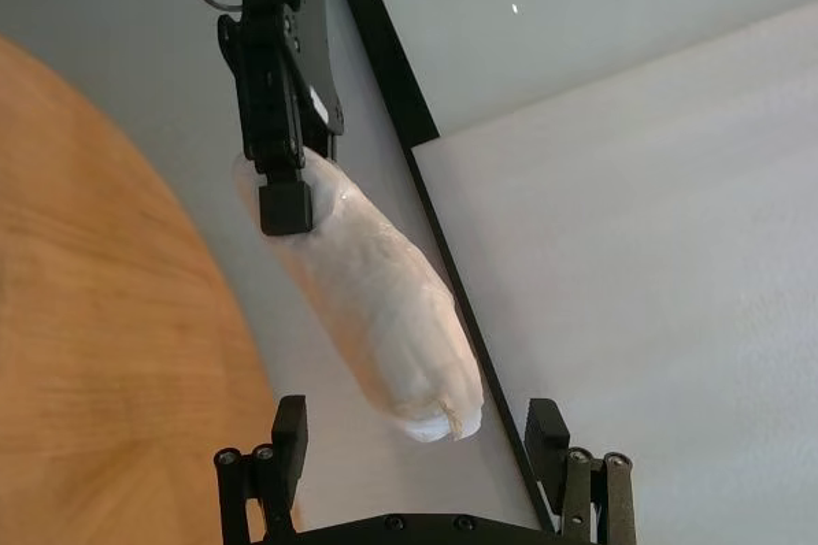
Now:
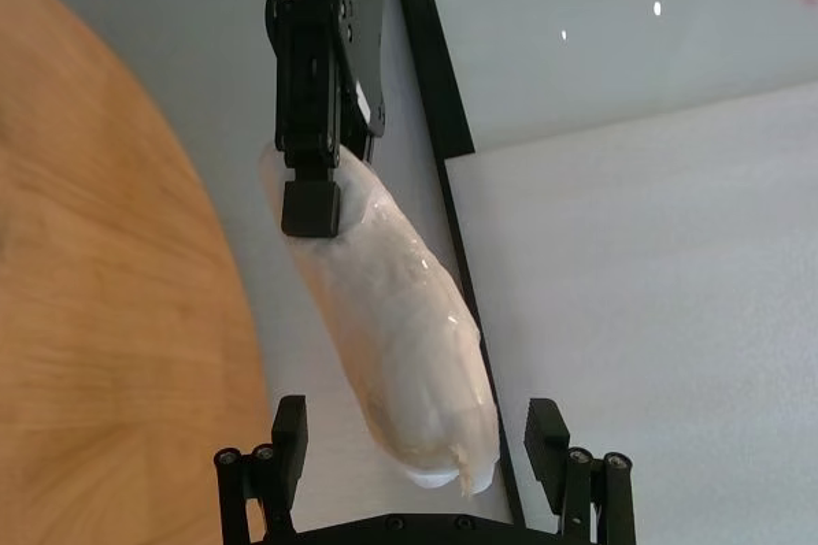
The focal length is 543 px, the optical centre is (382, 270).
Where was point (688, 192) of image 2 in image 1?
[647, 146]
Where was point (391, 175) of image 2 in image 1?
[359, 170]
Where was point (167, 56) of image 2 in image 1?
[127, 85]
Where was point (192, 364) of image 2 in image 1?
[197, 378]
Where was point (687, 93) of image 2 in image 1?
[634, 52]
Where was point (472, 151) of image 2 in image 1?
[436, 136]
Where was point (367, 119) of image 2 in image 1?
[326, 120]
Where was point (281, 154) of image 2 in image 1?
[251, 162]
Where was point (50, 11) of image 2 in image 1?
[10, 59]
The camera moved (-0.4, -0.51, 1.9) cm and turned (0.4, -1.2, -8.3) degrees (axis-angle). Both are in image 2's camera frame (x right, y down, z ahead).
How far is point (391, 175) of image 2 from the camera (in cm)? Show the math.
Same point in image 1: (359, 170)
Lens distortion: small
With the camera's turn undone = (359, 170) rotated by (-0.4, 1.2, 8.3) degrees = (385, 172)
Shift in x = 385 - 391 = -6 px, too small to triangulate
Depth ≈ 73.7 cm
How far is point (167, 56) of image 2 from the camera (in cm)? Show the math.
Same point in image 1: (127, 85)
Lens distortion: small
With the camera's turn undone = (127, 85) rotated by (-0.4, 1.2, 8.3) degrees = (170, 57)
Shift in x = 170 - 167 = 3 px, too small to triangulate
Depth ≈ 91.5 cm
